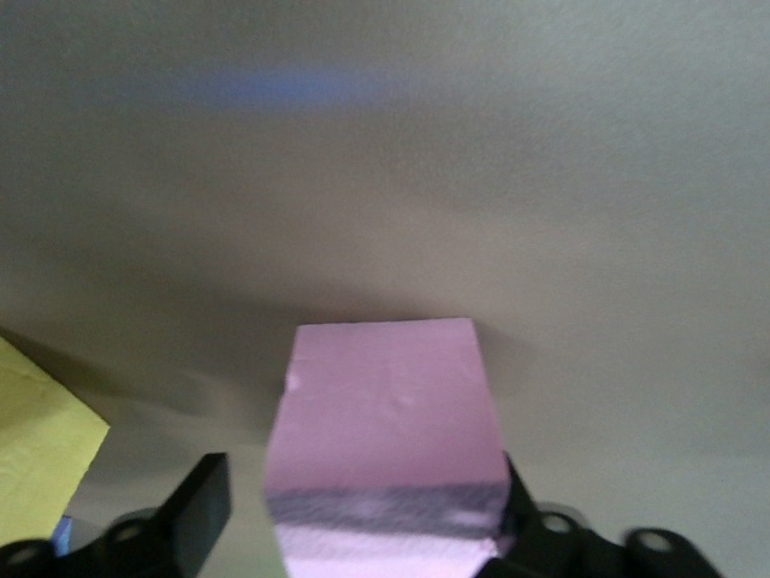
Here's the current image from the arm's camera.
> Suppose a person claims the yellow block at (52,436) is closer to the lens than the pink block at (386,472). Is that person wrong or right? Answer in JSON.
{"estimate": "wrong"}
> If the pink block at (386,472) and the yellow block at (52,436) were lined up directly in front of the lens without changing how far each is from it, which would be at least partly hidden, the yellow block at (52,436) or the pink block at (386,472)? Answer in JSON.
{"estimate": "the yellow block"}
> From the camera's view, a person staring at the yellow block at (52,436) hears 'look at the pink block at (386,472)'. Which way do they turn, right or left? Answer in JSON.
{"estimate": "right"}
> If you numbered the yellow block at (52,436) and the pink block at (386,472) from left to right, which would get number 1: the pink block at (386,472) or the yellow block at (52,436)? Answer in JSON.
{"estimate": "the yellow block"}
